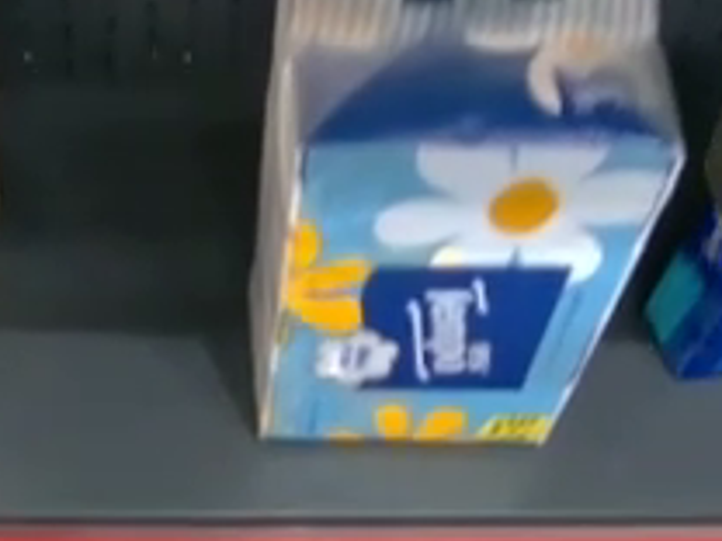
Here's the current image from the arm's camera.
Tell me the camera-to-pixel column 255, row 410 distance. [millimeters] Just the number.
540

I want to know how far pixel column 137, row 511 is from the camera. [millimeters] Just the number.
501

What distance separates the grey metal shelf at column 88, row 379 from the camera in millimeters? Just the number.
535

